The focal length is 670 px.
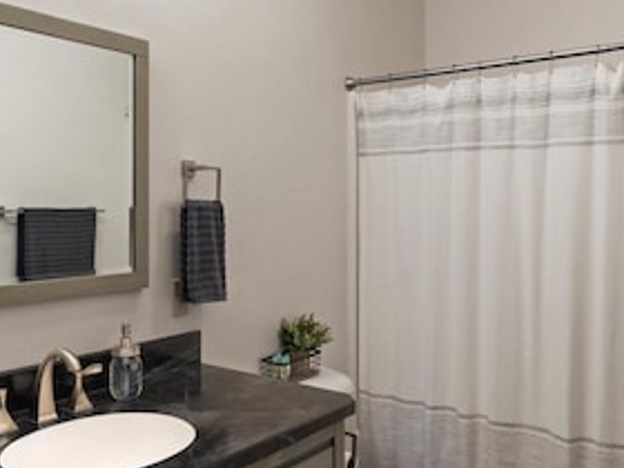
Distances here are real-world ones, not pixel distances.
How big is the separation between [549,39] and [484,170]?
0.98m

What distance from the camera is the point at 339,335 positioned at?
279 centimetres

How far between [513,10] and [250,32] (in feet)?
4.89

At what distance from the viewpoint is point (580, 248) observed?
2389 millimetres

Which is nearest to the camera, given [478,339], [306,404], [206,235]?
[306,404]

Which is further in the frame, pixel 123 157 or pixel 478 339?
pixel 478 339

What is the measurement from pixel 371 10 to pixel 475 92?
28.2 inches

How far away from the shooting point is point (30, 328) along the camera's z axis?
1608mm

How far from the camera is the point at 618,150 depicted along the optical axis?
232 centimetres

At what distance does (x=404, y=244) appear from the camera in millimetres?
2716

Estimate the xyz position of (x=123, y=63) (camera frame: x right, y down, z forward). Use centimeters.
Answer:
(-53, -48, 182)

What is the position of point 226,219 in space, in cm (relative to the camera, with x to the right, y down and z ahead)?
(-29, -5, 218)

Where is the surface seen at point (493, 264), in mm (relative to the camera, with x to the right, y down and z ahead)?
(644, 106, 2521)

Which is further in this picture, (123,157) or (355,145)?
(355,145)

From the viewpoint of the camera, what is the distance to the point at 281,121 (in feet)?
8.00

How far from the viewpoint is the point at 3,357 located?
154 cm

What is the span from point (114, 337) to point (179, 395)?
28 centimetres

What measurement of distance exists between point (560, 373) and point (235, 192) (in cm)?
127

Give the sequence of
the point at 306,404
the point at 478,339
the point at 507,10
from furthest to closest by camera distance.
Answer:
the point at 507,10 → the point at 478,339 → the point at 306,404

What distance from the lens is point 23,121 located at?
1.58 meters

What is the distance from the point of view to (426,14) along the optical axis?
3412 mm

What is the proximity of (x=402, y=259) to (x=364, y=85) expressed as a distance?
74 centimetres

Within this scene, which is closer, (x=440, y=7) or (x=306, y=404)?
(x=306, y=404)
